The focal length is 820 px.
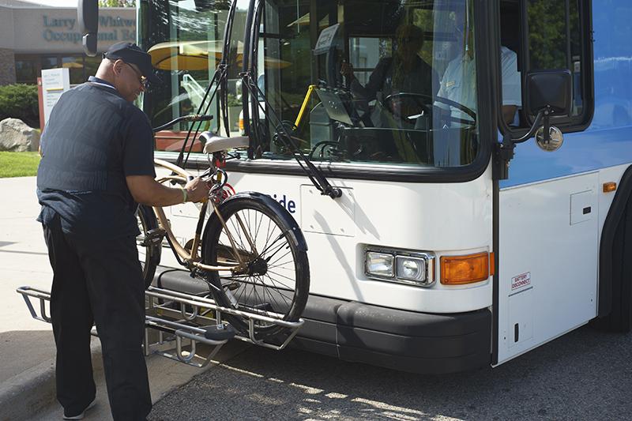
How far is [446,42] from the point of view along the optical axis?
413 centimetres

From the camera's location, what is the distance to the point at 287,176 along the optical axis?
14.9ft

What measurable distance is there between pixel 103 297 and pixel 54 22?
3084cm

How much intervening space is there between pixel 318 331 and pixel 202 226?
95cm

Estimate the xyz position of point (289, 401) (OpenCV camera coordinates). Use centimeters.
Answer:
(-15, 107, 460)

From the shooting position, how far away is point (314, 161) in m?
4.49

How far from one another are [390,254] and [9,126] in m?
18.9

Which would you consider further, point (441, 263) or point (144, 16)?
point (144, 16)

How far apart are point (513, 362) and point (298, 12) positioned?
2.55m

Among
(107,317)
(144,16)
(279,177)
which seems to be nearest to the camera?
(107,317)

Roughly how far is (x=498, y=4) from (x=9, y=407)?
10.8 feet

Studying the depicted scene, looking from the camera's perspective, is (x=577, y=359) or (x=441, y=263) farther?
(x=577, y=359)

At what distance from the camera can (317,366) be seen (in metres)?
5.16

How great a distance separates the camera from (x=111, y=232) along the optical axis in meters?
3.81

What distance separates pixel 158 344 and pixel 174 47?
6.39 feet

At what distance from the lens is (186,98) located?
529cm

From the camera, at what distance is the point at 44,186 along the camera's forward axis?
3.90 metres

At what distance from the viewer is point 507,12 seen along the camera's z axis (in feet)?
13.9

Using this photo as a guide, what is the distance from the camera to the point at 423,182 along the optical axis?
4043 mm

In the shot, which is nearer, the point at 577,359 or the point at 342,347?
the point at 342,347

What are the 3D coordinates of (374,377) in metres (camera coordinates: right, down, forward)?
(0.36, 1.01, 4.94)

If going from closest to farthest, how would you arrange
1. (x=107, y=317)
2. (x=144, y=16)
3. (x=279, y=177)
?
1. (x=107, y=317)
2. (x=279, y=177)
3. (x=144, y=16)

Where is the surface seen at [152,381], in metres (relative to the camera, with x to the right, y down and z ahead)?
(-1.00, 1.05, 5.02)
